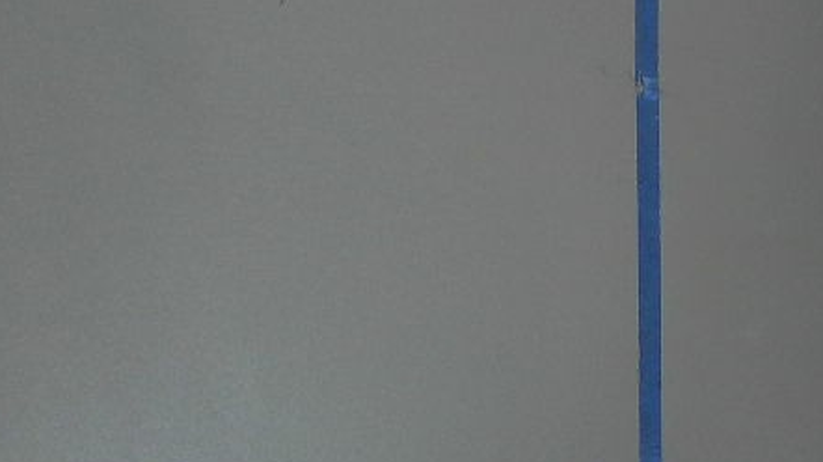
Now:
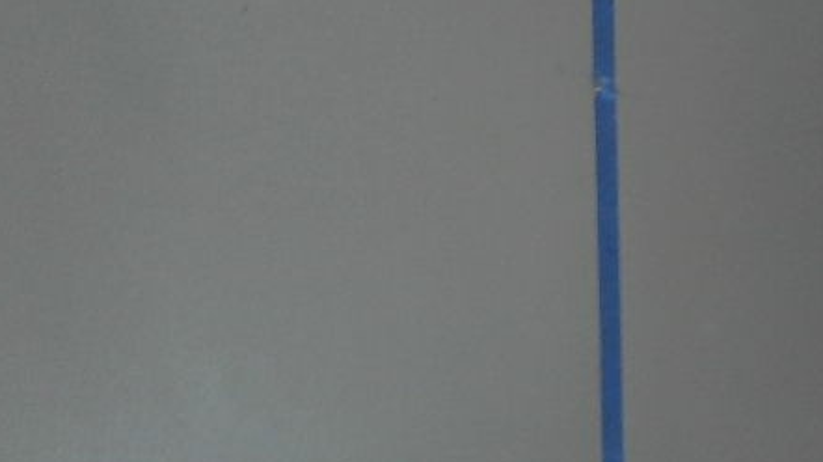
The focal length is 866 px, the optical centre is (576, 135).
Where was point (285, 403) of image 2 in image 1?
[319, 400]
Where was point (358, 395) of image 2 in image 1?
[391, 394]
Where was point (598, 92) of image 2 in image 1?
[640, 92]
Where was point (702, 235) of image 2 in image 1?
[741, 240]
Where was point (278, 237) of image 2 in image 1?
[313, 234]
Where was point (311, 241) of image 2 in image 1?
[347, 239]
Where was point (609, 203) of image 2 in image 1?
[648, 207]
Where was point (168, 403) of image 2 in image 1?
[201, 398]
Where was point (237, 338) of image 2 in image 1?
[271, 334]
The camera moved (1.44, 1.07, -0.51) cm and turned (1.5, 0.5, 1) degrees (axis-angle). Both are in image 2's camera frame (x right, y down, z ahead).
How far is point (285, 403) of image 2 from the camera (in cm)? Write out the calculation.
Match in image 1: (319, 400)
Lens distortion: small
With the camera's turn undone = (319, 400) rotated by (-1.5, -0.5, -1) degrees = (313, 430)
Shift in x = 313 - 285 = 28 px
Pixels from centre = 313 - 576 = -263 px
Depth = (focal length · move right - pixels from centre · move ahead) / shift = (866 · 1.44 - (-263) · (-0.51)) / 28 = (1247.04 - 134.13) / 28 = 1112.91 / 28 = 39.7 cm
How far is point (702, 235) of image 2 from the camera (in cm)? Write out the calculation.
Match in image 1: (741, 240)
Lens distortion: small
With the camera's turn undone = (741, 240) rotated by (-1.5, -0.5, -1) degrees = (736, 260)
Shift in x = 736 - 702 = 34 px
Pixels from centre = 736 - 576 = 160 px
Depth = (focal length · move right - pixels from centre · move ahead) / shift = (866 · 1.44 - 160 · (-0.51)) / 34 = (1247.04 - (-81.6)) / 34 = 1328.64 / 34 = 39.1 cm
